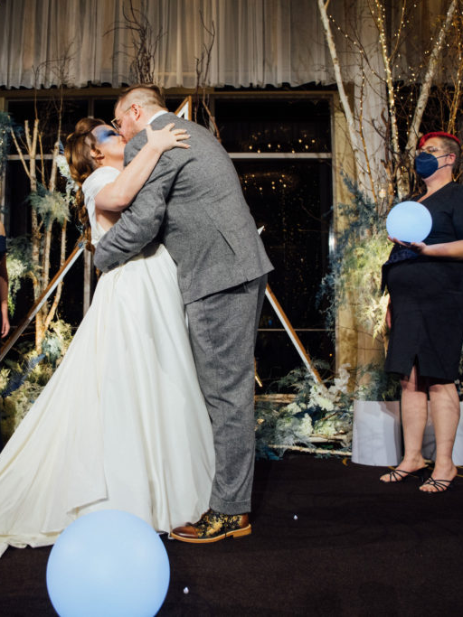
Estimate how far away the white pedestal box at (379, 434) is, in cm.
373.0
